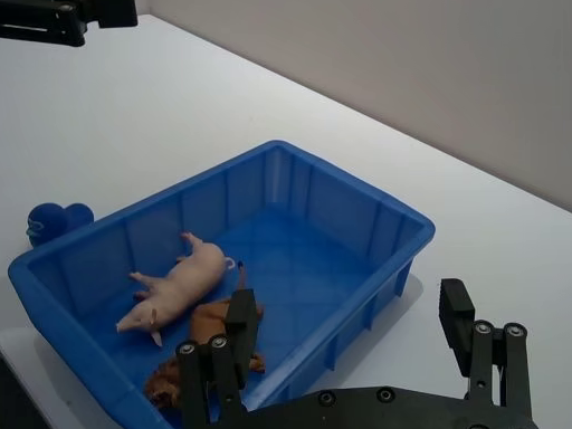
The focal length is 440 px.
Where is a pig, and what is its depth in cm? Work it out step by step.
Pixel: (197, 273)
Edge pixels: (126, 330), (206, 243)
Apparent span = sqrt((206 - 126)**2 + (330 - 243)**2) = 118 px
Physical span ~ 8.5 cm
Depth = focal length * physical span / apparent span = 440 * 8.5 / 118 = 31.7 cm
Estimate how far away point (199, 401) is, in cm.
13.0
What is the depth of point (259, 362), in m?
0.304
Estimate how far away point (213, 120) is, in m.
0.592
